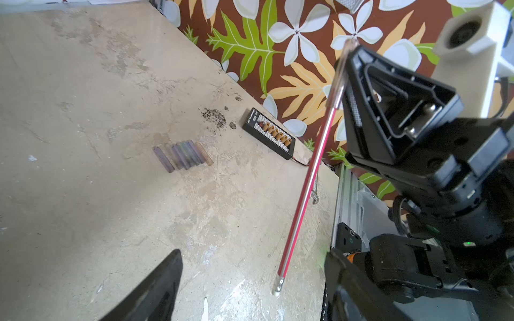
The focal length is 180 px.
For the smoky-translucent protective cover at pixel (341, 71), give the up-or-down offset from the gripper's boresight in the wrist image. Up by 8.2 cm
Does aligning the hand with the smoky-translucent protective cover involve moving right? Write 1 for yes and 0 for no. 1
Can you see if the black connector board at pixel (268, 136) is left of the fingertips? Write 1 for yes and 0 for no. 0
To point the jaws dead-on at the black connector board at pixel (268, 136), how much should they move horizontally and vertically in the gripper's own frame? Right by 3.2 cm, then down by 6.4 cm
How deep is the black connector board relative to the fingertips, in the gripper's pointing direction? About 35.5 cm
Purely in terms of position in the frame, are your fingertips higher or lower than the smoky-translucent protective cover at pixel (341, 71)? Lower
